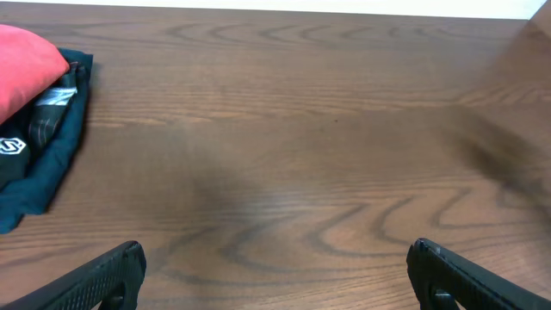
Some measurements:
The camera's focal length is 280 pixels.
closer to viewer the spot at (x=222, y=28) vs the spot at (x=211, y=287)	spot at (x=211, y=287)
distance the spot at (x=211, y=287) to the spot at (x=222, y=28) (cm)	51.6
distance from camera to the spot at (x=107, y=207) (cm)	35.8
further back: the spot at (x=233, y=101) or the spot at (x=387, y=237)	spot at (x=233, y=101)
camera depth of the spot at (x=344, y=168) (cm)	44.7
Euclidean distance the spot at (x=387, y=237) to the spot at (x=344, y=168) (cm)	11.9
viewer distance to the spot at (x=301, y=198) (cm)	40.6
